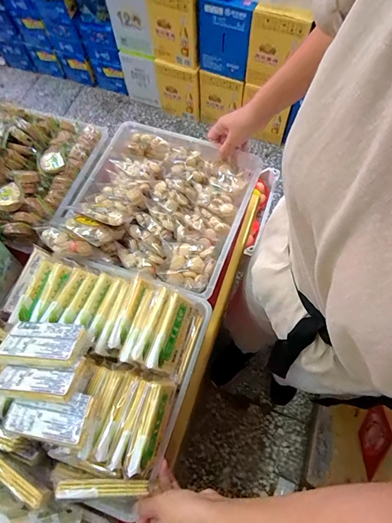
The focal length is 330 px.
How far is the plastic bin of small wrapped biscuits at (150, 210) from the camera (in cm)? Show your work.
Edge pixels: (74, 180), (239, 228)
True size ~ 30.5 cm
Apparent size = sqrt((239 - 74)**2 + (228 - 180)**2) = 172 px
Distance = focal length * true size / apparent size = 330 * 30.5 / 172 = 58.5 cm
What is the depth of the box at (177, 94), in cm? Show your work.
Edge pixels: (155, 59), (198, 121)
True size ~ 39.0 cm
Apparent size = sqrt((198 - 155)**2 + (121 - 59)**2) = 75 px
Distance = focal length * true size / apparent size = 330 * 39.0 / 75 = 171.6 cm
